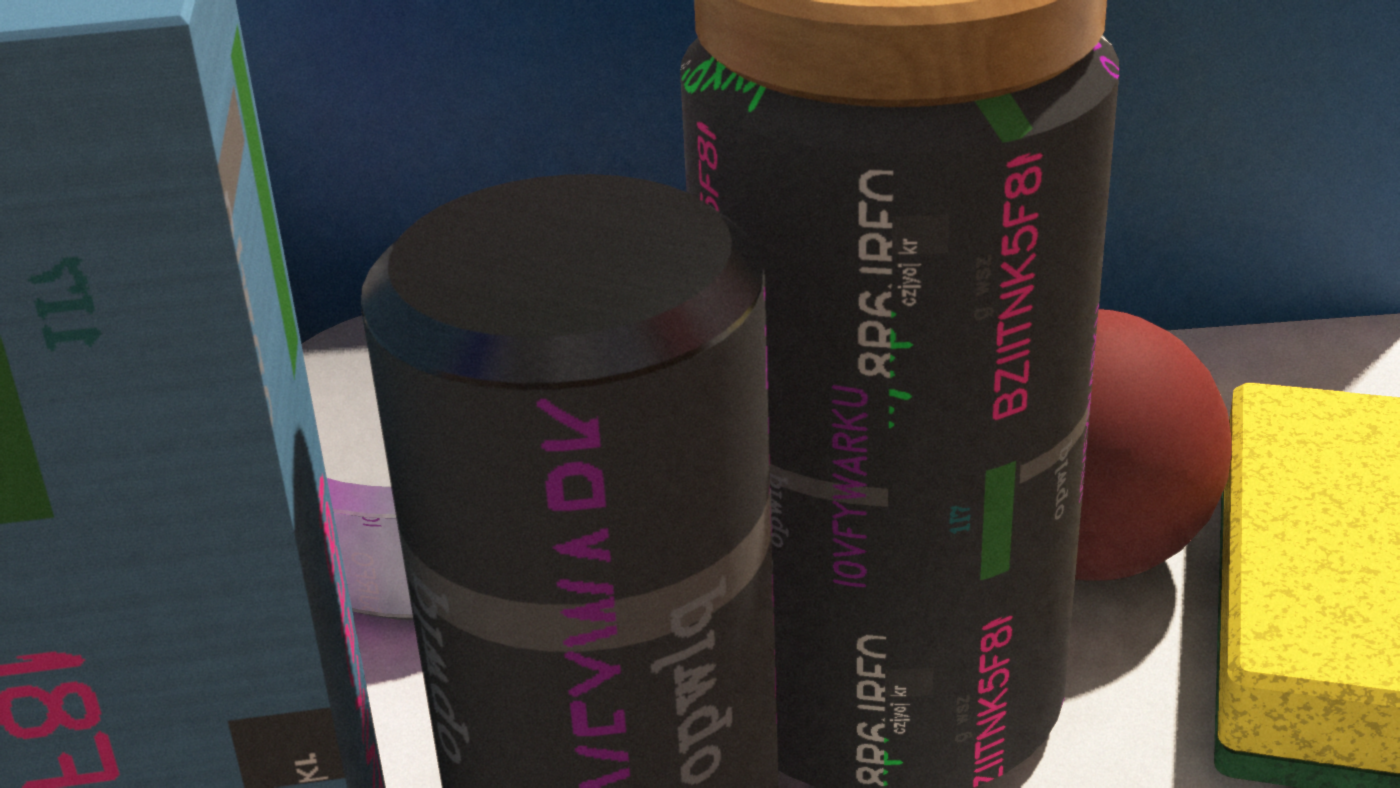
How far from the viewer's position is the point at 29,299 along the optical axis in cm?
20.2

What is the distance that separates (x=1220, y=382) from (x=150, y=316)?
308 millimetres

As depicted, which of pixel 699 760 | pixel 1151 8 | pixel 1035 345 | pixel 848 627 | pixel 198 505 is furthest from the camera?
pixel 1151 8

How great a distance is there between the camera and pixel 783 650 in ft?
1.028

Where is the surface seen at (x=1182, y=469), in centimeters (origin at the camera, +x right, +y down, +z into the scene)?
(9.5, 1.5, 35.0)

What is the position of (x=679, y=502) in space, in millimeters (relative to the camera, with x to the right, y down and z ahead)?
(-3, 14, 229)

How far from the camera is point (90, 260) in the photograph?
0.201 meters

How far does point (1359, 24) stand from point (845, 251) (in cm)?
22.1

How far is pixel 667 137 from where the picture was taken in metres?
0.429

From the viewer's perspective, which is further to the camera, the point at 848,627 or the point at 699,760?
the point at 848,627

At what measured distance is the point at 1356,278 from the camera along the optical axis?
463 millimetres

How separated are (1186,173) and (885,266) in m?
0.205

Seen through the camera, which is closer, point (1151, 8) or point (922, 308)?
point (922, 308)

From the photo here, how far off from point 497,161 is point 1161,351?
0.542 ft

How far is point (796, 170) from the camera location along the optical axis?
10.28 inches

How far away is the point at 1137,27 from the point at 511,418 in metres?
0.257

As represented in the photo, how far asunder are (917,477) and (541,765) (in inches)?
3.05

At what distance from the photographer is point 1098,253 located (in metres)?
0.285

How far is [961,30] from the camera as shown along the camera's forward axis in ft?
0.813

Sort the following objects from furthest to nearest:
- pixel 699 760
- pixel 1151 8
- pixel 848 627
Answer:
pixel 1151 8 > pixel 848 627 > pixel 699 760

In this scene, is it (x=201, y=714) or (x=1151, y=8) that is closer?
(x=201, y=714)

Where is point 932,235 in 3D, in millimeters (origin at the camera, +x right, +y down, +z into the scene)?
(34, -23, 261)

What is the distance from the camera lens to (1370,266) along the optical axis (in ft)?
1.515
